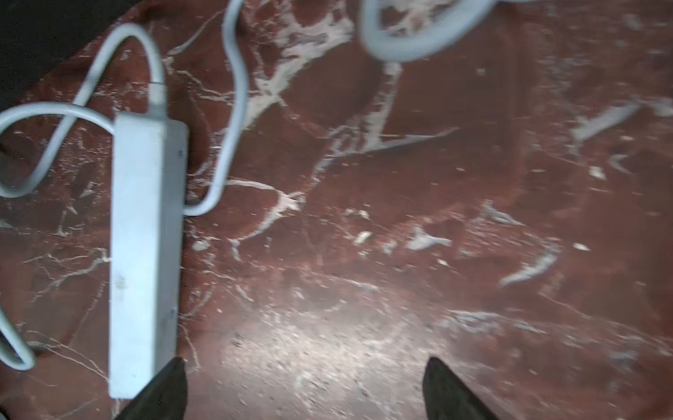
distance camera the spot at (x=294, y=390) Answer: 21.9 centimeters
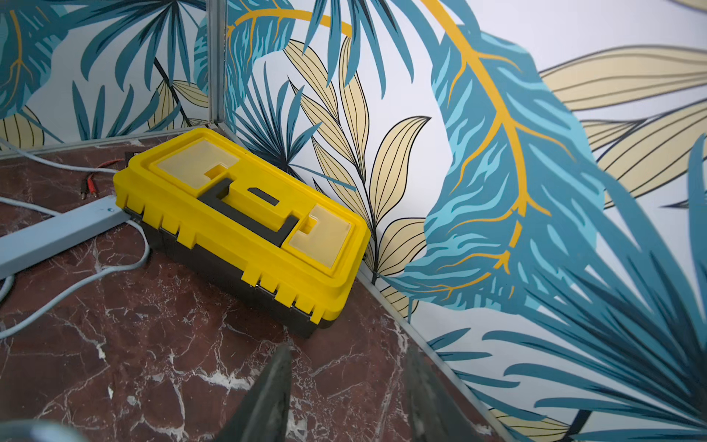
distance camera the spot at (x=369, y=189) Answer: 51.9 centimeters
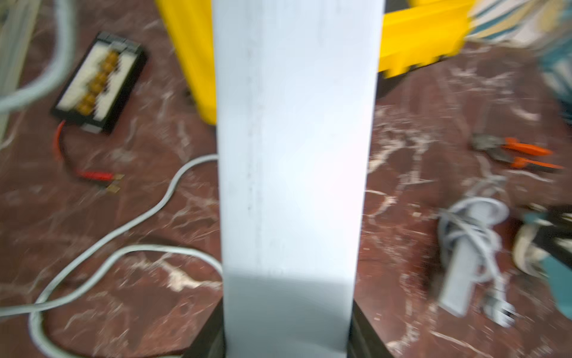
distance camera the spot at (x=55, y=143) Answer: 27.1 centimeters
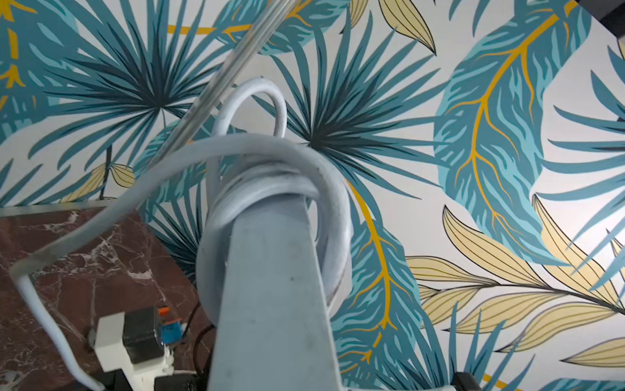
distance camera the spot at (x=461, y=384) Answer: 40.1 centimeters
